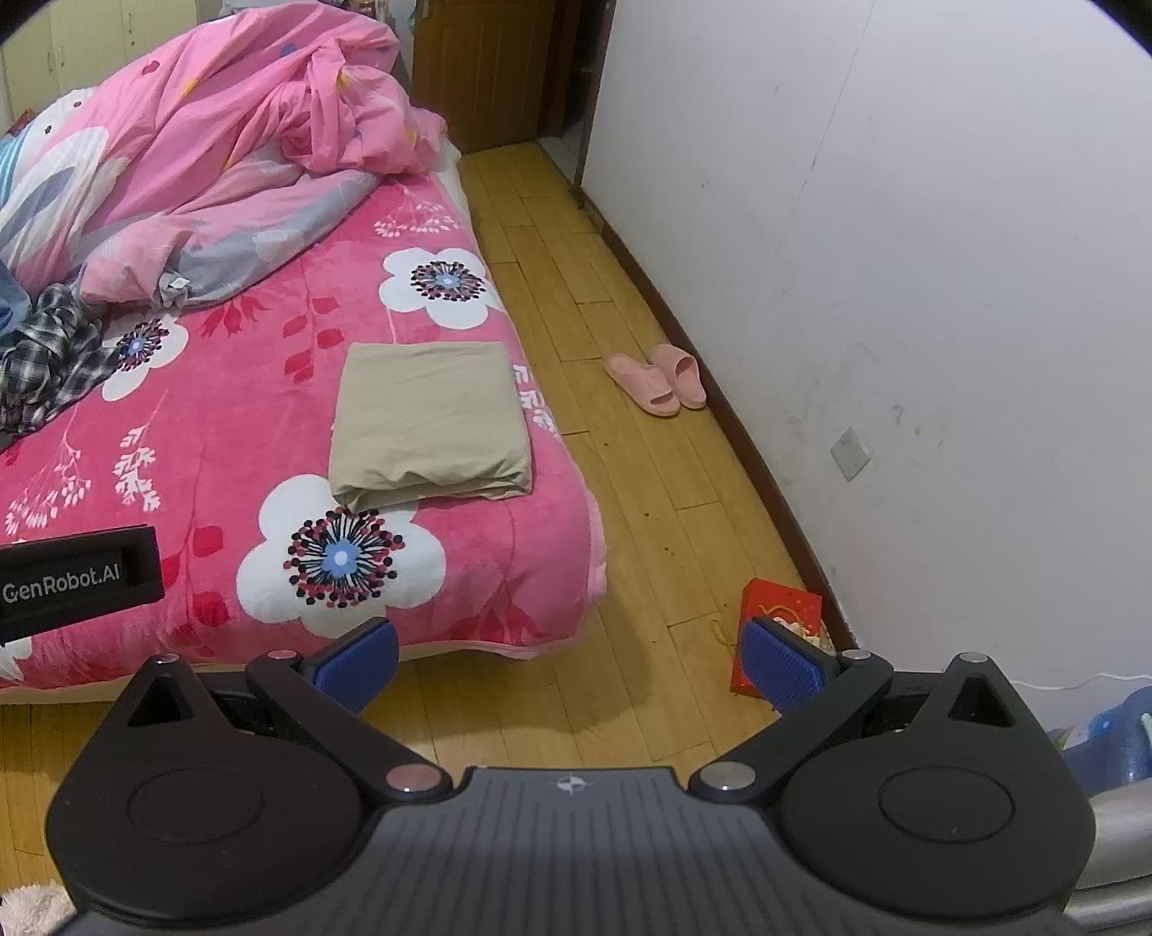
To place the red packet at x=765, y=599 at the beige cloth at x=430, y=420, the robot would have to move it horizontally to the left in the image.
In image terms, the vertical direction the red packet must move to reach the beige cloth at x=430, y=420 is up.
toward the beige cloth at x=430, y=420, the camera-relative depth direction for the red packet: closer
